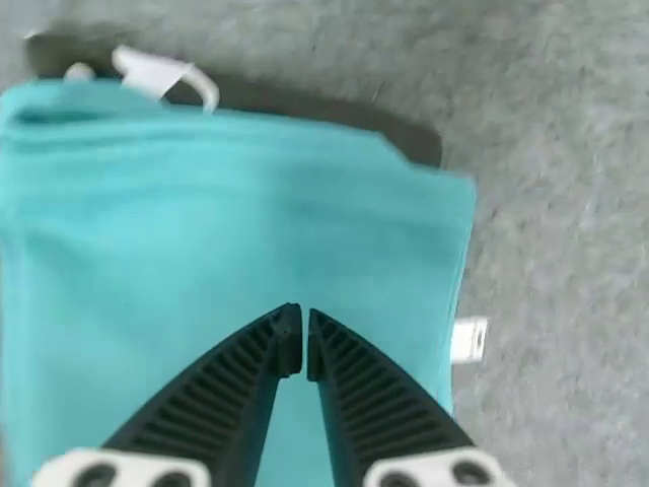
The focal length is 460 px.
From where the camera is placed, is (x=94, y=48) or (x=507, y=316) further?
(x=507, y=316)

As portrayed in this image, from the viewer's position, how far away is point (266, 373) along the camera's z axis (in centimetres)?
10.7

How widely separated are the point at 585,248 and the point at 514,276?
0.123 feet

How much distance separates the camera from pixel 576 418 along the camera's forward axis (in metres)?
0.23

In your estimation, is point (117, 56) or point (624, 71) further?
point (624, 71)

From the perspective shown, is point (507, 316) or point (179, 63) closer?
point (179, 63)

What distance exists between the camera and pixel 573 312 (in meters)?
0.22

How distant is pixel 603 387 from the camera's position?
22.9 cm

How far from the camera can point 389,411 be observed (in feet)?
0.30

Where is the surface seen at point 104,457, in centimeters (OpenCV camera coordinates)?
(-3.6, 3.4, 7.2)

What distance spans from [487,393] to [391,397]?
144 mm

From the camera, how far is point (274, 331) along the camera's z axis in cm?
12.0

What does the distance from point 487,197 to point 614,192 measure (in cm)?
6.3

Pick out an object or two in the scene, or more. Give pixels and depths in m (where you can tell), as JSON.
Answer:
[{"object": "dark shirt", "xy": [304, 100], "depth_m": 0.189}, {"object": "teal shirt", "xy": [203, 234]}]

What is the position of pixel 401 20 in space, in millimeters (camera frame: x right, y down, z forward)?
(28, -93, 191)

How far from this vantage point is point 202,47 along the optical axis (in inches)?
7.12

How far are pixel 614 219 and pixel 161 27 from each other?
216 mm

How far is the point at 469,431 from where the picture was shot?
0.22 m
